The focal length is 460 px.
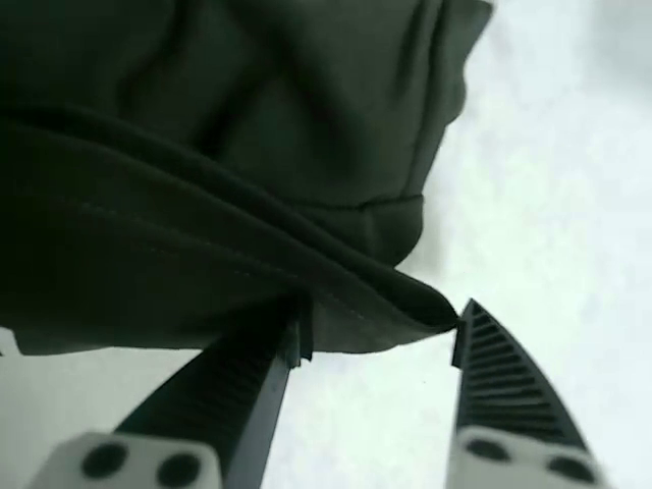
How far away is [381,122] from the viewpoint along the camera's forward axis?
0.114 m

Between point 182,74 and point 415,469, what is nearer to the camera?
point 182,74

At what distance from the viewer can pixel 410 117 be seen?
4.56 inches

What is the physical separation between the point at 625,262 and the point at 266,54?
0.117 metres

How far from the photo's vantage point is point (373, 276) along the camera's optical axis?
0.417 feet

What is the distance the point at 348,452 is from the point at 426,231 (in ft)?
0.285

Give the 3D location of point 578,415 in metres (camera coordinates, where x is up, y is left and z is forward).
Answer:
(-0.060, -0.087, 0.157)

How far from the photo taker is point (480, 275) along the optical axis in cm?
13.9

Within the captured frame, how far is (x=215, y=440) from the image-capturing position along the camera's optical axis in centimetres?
8.0

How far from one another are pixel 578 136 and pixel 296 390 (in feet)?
0.375

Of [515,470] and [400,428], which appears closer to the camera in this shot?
[515,470]

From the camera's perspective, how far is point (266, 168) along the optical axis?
0.119 metres

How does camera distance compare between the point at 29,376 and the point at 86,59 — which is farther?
the point at 29,376

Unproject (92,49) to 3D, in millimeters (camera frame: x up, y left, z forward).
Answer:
(43, 52, 107)

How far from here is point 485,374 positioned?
96mm

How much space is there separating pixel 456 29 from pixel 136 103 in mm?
79

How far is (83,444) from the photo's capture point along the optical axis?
0.074m

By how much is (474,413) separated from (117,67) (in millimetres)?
107

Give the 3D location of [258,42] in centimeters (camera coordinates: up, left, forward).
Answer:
(4.6, 1.5, 10.9)

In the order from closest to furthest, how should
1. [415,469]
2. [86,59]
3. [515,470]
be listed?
[515,470] < [86,59] < [415,469]

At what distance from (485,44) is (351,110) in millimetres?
38

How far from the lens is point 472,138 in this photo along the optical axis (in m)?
0.124

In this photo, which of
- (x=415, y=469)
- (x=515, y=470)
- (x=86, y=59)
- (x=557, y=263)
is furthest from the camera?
(x=415, y=469)
